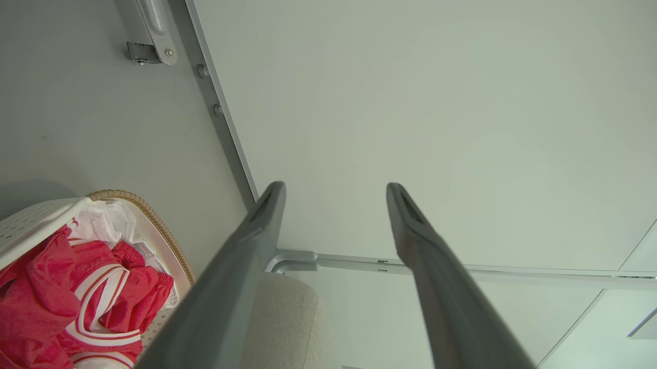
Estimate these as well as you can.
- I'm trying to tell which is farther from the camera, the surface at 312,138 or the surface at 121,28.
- The surface at 312,138
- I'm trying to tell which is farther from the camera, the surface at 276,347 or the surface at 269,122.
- The surface at 269,122
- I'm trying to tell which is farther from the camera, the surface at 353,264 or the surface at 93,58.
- The surface at 353,264
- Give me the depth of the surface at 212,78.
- 24.7 inches
